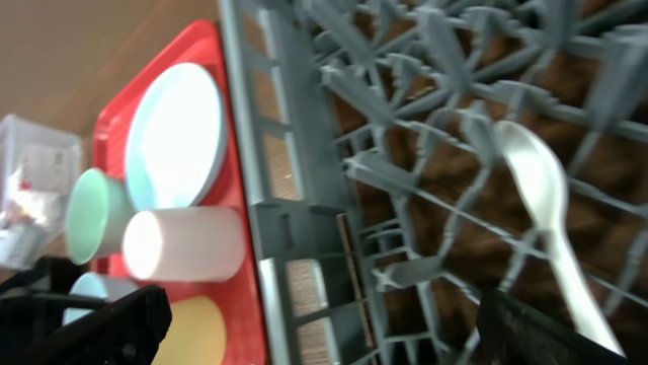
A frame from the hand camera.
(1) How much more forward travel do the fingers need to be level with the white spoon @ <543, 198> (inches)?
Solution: 2.6 in
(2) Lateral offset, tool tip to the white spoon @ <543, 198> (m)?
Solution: 0.105 m right
